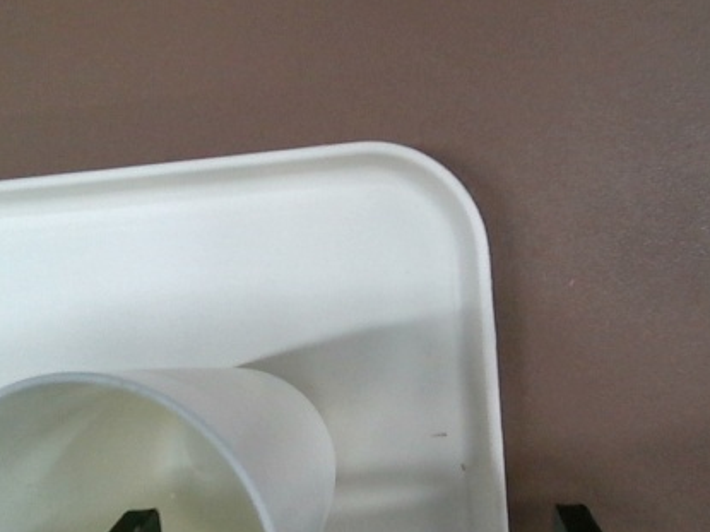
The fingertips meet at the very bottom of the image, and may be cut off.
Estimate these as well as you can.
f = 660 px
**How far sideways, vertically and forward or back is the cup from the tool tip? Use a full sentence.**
I can touch the cup with my fingertips by moving 7.7 cm left, 1.3 cm up and 0.7 cm back.

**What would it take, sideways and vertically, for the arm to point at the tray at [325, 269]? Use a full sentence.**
In the plane normal to the approach direction, the tool must move to align with the tray by 1.1 cm left and 5.8 cm up.

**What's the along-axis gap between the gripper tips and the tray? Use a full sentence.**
In the pointing direction, the distance still to close between the jaws and the tray is 4.0 cm.

